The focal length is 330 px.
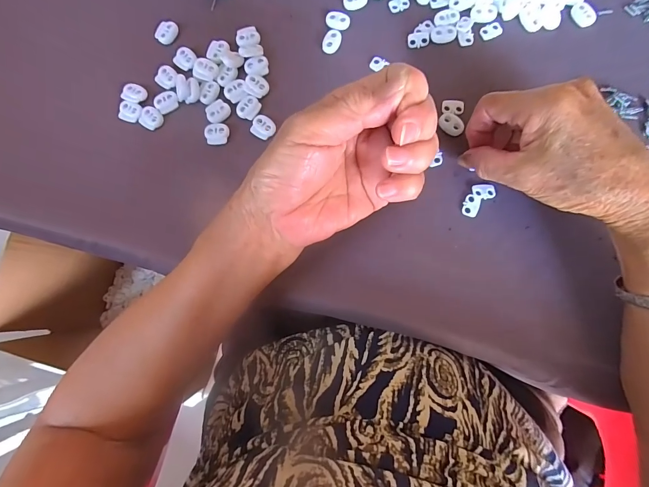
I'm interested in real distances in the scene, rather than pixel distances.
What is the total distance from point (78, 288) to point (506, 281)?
2.478 ft

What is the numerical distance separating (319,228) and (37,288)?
65.3 cm

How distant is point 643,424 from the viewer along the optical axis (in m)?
0.238

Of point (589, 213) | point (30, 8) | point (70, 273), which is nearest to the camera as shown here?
point (589, 213)

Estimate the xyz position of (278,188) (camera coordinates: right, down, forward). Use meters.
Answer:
(-0.026, -0.031, 0.185)

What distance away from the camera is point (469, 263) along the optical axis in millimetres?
274

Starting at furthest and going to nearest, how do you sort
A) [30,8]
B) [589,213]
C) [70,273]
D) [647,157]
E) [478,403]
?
[70,273] > [30,8] > [478,403] > [589,213] > [647,157]

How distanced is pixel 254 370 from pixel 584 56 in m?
0.405

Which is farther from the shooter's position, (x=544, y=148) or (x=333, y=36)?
(x=333, y=36)

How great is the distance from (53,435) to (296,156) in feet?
0.788

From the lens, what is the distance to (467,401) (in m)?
0.255

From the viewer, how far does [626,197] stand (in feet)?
0.636

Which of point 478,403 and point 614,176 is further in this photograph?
point 478,403

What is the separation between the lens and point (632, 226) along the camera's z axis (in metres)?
0.200

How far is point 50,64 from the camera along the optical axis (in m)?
0.389

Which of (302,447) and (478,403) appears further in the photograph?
(478,403)

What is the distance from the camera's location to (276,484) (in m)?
0.177

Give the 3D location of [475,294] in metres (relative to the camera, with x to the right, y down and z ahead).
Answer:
(0.124, 0.041, 0.271)

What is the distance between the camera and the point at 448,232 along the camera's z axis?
27.7cm

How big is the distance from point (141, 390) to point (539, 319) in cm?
30.2

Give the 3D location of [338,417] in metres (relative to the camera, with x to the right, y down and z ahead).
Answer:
(0.010, 0.126, 0.239)

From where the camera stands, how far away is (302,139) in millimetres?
174

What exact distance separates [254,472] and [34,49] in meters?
0.512
